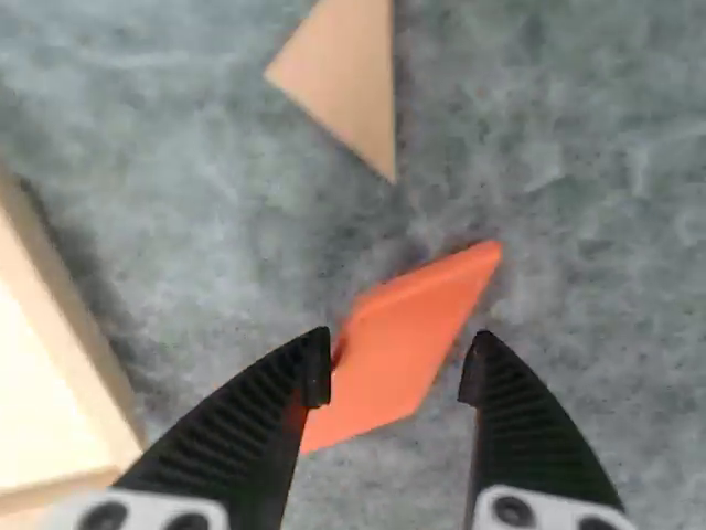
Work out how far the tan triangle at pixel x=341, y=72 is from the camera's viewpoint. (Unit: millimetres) 98 mm
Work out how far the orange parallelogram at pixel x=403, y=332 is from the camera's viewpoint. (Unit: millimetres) 115 mm
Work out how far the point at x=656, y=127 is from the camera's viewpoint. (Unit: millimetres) 107 mm
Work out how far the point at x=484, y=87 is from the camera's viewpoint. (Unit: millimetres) 105 mm
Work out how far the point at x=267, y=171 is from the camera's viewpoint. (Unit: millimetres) 113 mm
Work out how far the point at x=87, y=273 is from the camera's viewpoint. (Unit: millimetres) 124 mm
